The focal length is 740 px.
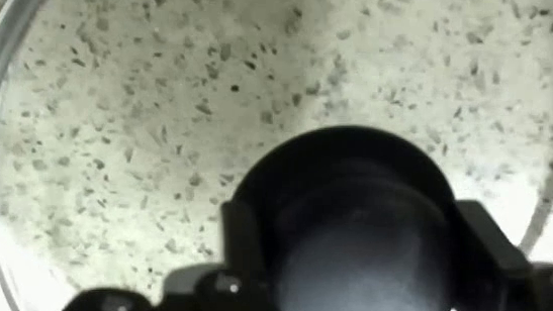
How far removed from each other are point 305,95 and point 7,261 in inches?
4.36

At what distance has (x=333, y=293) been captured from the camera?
0.507 feet

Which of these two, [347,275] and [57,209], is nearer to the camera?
[347,275]

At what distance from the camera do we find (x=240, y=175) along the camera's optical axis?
0.238 meters

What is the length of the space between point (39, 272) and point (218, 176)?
0.225ft

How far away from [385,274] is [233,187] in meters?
0.093

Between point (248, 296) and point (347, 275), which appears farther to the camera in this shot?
point (347, 275)

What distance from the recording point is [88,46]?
0.227 metres

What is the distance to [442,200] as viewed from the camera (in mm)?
164

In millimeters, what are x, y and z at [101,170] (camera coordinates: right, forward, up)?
(-56, 235, -5)

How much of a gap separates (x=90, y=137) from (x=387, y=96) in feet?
0.310

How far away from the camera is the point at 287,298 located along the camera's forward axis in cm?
15.4

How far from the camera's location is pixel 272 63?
23.1 centimetres

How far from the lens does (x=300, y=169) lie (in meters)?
0.166

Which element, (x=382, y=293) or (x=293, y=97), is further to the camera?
(x=293, y=97)

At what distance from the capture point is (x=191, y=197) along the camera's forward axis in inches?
9.40

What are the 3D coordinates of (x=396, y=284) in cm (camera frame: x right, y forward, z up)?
(2.5, 15.4, -2.7)

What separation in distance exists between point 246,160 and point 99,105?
0.049 meters

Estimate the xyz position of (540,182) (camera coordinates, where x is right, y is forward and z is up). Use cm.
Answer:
(8.4, 24.4, -0.9)

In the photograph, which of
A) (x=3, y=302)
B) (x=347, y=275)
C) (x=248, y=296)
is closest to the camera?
(x=248, y=296)

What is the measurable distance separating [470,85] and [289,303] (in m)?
0.112

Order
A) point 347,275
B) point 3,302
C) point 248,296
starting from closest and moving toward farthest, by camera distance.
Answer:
1. point 248,296
2. point 347,275
3. point 3,302

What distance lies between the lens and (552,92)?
0.780ft
